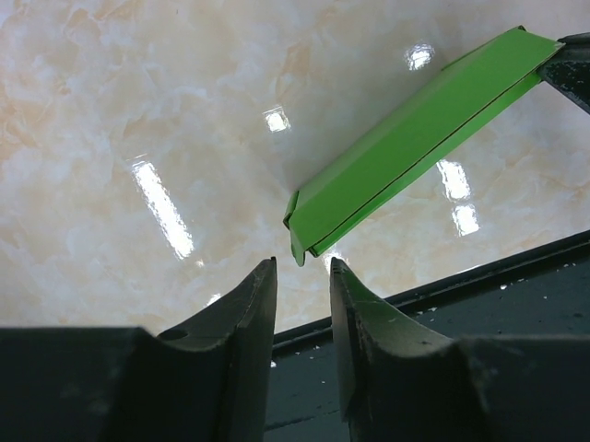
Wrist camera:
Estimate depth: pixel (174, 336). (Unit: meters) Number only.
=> 0.071
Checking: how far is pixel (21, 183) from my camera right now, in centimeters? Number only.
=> 24.9
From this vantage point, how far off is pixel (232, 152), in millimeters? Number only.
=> 242
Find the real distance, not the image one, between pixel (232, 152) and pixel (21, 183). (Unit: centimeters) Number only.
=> 15.1
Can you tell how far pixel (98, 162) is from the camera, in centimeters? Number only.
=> 24.4
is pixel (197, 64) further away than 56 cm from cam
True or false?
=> false
